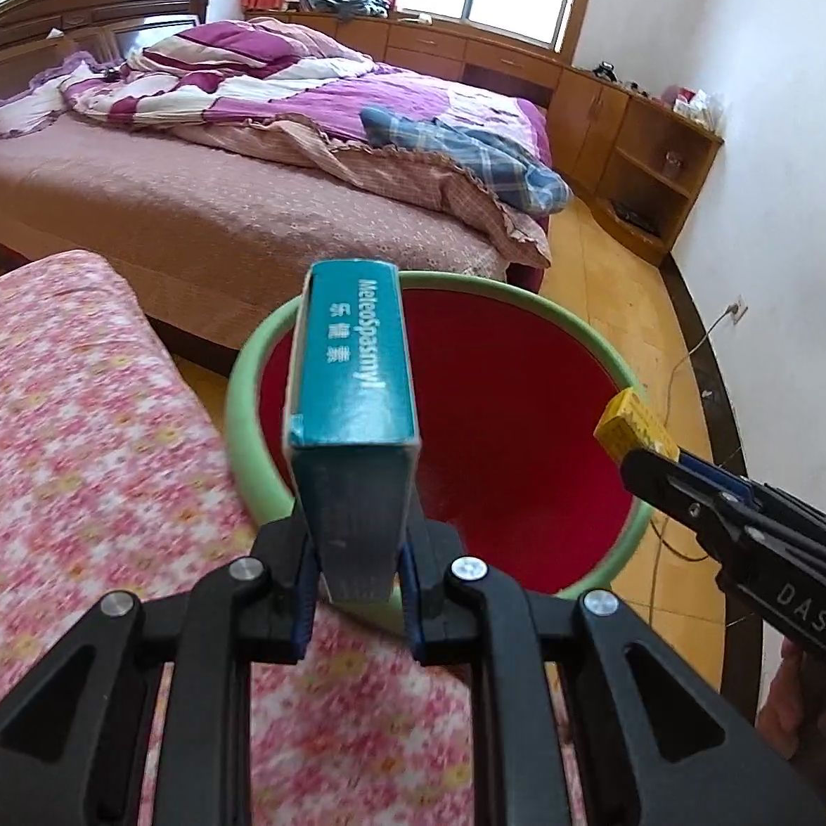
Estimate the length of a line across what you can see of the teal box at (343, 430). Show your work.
Actual size: about 1.9 cm
Opposite edges: (284, 430), (417, 430)
Size in pixels = 417 - 284 = 133 px
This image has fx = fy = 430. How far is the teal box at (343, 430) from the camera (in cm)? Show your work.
Depth = focal length * actual size / size in pixels = 430 * 1.9 / 133 = 6.1 cm
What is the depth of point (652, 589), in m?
0.718
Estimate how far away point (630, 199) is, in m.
1.997
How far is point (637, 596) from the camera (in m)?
0.710
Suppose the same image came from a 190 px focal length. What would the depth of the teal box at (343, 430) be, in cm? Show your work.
Depth = focal length * actual size / size in pixels = 190 * 1.9 / 133 = 2.7 cm
